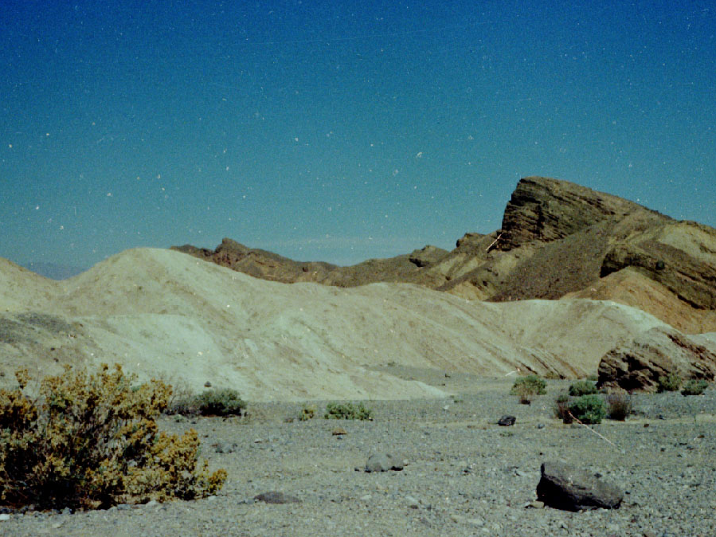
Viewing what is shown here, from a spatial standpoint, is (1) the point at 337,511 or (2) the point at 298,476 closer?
(1) the point at 337,511

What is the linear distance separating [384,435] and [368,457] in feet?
10.4

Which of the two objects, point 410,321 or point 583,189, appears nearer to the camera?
point 410,321

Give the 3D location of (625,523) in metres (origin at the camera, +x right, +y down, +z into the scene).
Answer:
(2.37, 2.26, 6.58)

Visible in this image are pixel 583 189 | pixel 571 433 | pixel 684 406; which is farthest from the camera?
pixel 583 189

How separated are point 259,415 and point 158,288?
1800cm

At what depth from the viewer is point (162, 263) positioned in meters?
34.8

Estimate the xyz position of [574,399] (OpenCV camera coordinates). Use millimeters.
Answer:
(4864, 2945, 16790)

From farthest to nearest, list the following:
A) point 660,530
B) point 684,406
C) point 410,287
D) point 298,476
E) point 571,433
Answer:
point 410,287 → point 684,406 → point 571,433 → point 298,476 → point 660,530

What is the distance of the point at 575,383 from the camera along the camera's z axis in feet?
85.7

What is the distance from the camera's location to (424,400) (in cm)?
2067

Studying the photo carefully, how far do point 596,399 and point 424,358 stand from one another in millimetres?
17367

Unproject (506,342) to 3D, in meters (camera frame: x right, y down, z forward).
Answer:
(7.15, 3.61, 36.25)

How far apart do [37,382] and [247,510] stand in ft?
34.5

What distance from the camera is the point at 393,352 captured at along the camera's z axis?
106 feet

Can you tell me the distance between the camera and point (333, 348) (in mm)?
29369

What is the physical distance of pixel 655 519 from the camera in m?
6.66

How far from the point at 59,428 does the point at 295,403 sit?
12122 mm

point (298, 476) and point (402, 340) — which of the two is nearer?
point (298, 476)

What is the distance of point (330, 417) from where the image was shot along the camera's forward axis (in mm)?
15504

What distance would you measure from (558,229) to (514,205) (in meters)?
7.52

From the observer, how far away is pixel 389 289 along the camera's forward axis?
41074 millimetres

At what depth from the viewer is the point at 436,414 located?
658 inches
